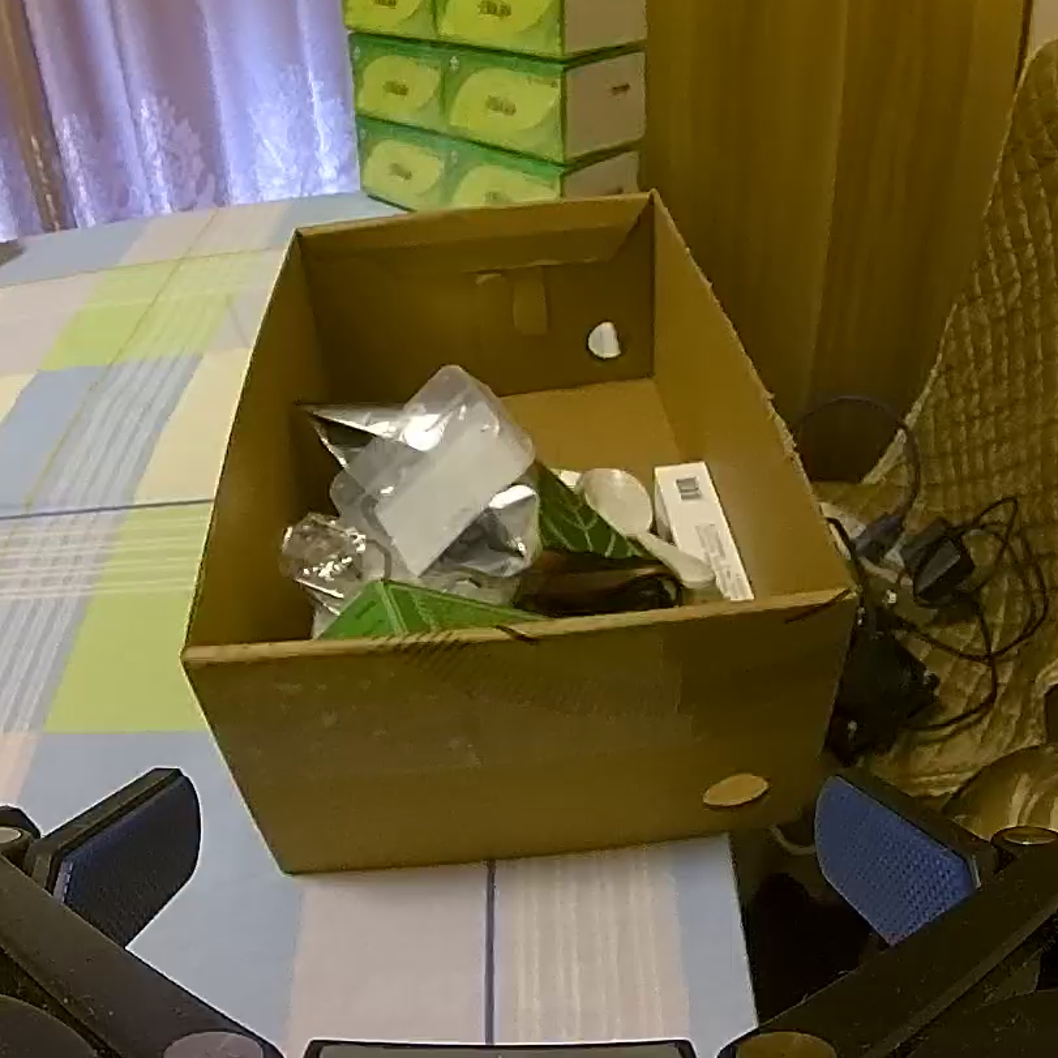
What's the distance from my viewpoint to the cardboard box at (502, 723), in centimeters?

Roughly 31.4 centimeters.

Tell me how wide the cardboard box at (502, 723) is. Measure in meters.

Roughly 0.219 meters.

